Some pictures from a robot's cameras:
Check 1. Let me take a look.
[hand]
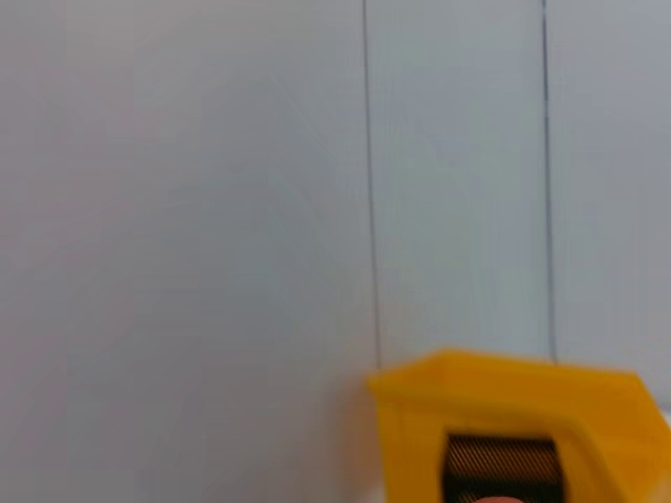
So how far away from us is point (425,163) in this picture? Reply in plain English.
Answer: In this image, the depth of point (425,163) is roughly 689mm.
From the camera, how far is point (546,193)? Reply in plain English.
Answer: Point (546,193) is at a depth of 910mm.
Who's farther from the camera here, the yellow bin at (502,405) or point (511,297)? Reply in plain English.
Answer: Depth comparison of the yellow bin at (502,405) and point (511,297): the farther is point (511,297).
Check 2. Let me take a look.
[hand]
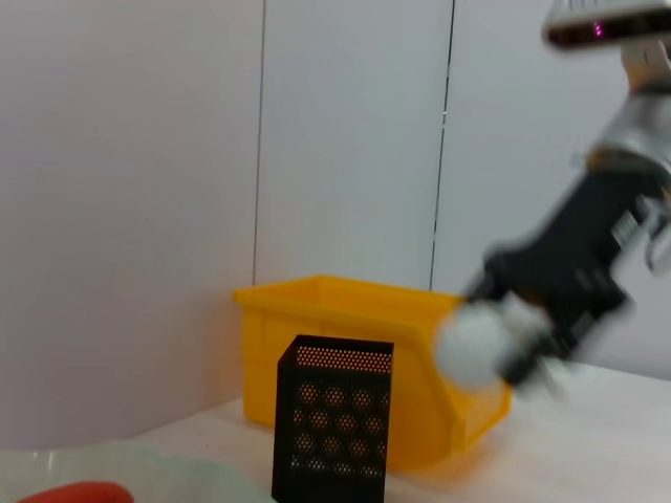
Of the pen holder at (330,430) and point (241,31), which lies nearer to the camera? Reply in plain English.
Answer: Out of the pen holder at (330,430) and point (241,31), closest to the camera is the pen holder at (330,430).
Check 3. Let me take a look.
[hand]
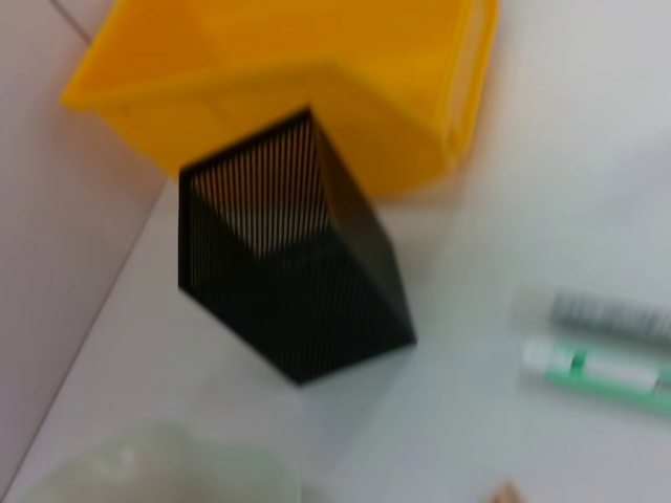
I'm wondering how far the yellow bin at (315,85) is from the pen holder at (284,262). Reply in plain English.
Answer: The estimated distance from the yellow bin at (315,85) to the pen holder at (284,262) is 92mm.
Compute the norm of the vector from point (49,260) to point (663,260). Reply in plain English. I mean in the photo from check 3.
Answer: The estimated distance from point (663,260) to point (49,260) is 337mm.
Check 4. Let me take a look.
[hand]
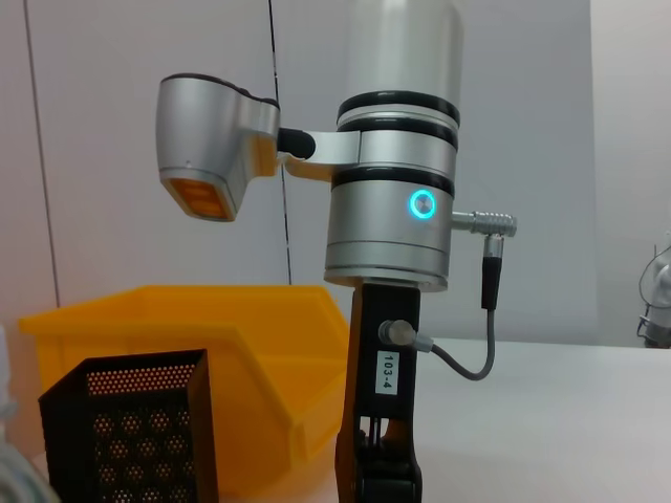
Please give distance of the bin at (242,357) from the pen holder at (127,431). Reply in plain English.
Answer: The direct distance between the bin at (242,357) and the pen holder at (127,431) works out to 97mm.
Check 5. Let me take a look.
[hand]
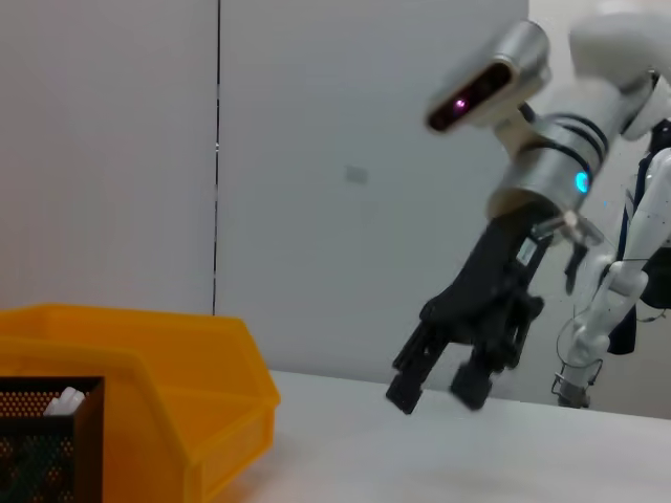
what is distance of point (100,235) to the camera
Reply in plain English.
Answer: In camera coordinates, point (100,235) has a depth of 658mm.
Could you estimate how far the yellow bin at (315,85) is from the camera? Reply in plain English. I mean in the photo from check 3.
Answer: The z-distance from the camera to the yellow bin at (315,85) is 291mm.
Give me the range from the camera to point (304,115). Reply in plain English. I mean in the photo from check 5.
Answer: From the lens, point (304,115) is about 826mm away.
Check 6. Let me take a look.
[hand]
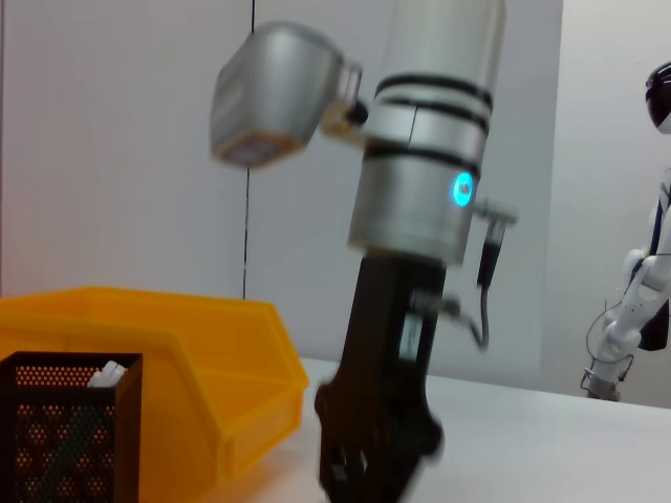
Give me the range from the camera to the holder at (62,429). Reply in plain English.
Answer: The estimated depth of the holder at (62,429) from the camera is 305mm.
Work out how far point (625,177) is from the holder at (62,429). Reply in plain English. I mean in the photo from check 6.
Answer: The vector from point (625,177) to the holder at (62,429) has a length of 2255mm.
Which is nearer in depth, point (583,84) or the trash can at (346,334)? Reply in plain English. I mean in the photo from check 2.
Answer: The nearer to the camera, of point (583,84) and the trash can at (346,334), is the trash can at (346,334).
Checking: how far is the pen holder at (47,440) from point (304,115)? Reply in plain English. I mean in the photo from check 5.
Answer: The actual distance between the pen holder at (47,440) and point (304,115) is close to 605mm.
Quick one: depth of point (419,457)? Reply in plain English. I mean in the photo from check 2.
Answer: The camera sees point (419,457) at a depth of 477mm.
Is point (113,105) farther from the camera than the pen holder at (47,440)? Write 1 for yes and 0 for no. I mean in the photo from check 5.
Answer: 1
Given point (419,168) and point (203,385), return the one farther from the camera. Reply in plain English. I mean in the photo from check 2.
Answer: Measured from the camera, the farther of point (419,168) and point (203,385) is point (419,168).
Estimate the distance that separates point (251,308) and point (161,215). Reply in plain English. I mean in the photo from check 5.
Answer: Point (161,215) lies at a distance from point (251,308) of about 182mm.
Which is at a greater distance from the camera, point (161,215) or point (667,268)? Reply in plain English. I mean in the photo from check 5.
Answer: Between point (161,215) and point (667,268), the greater distance from the camera belongs to point (667,268).
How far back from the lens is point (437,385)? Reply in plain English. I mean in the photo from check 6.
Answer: The picture puts point (437,385) at a depth of 743mm.
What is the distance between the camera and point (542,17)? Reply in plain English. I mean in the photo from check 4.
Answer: In camera coordinates, point (542,17) has a depth of 744mm.
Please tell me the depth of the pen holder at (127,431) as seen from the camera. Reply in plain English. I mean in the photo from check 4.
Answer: The range from the camera to the pen holder at (127,431) is 312mm.
